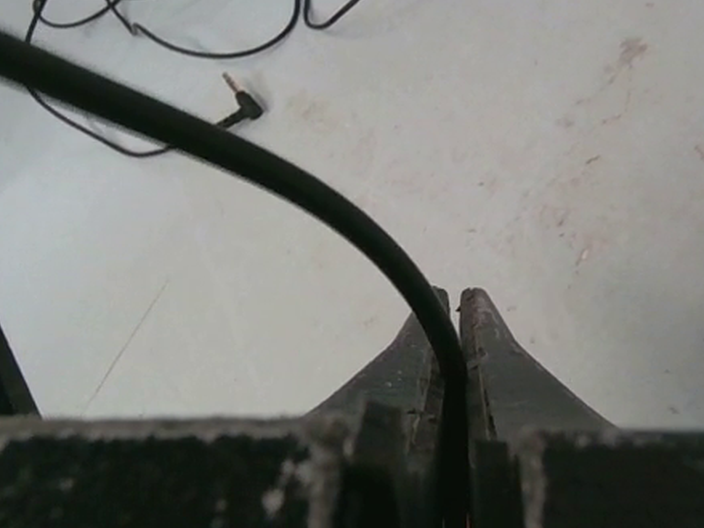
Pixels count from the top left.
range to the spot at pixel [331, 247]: 0.276 meters
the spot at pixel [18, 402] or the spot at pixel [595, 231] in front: The spot at pixel [595, 231]
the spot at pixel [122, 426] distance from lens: 0.038 meters
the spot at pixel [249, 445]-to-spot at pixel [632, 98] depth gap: 0.207 meters
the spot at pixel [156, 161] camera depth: 0.346 meters
